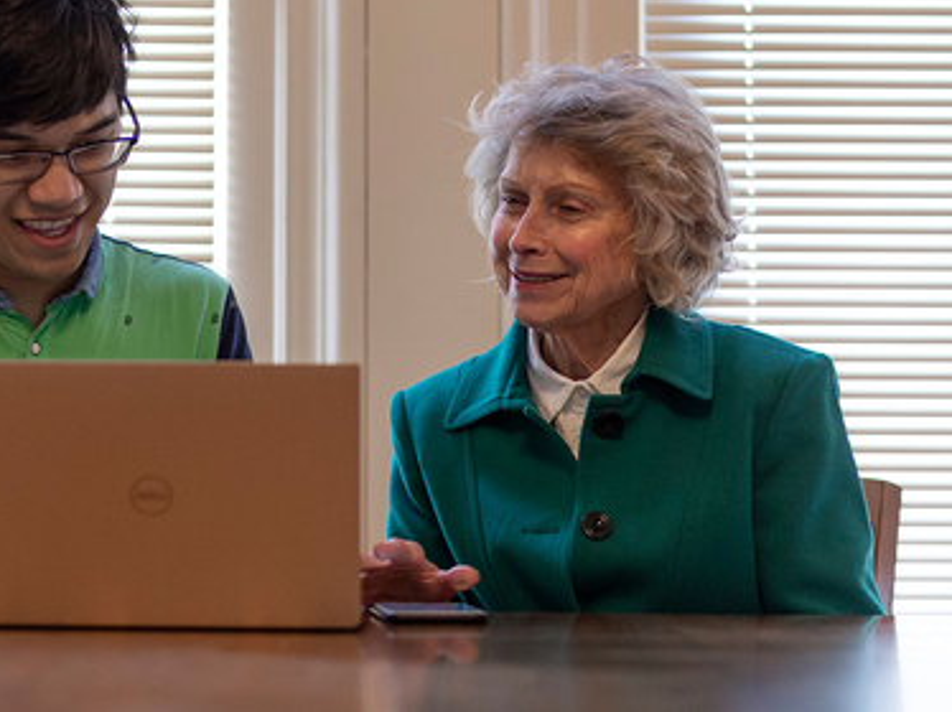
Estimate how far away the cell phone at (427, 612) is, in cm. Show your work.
Opposite edges: (370, 613), (486, 613)
Real size across the line of sight ≈ 11.5 cm
Size in pixels = 486 - 370 = 116 px
Focal length ≈ 1500 px
Distance from the camera = focal length × real size / size in pixels = 1500 × 11.5 / 116 = 148.7 cm
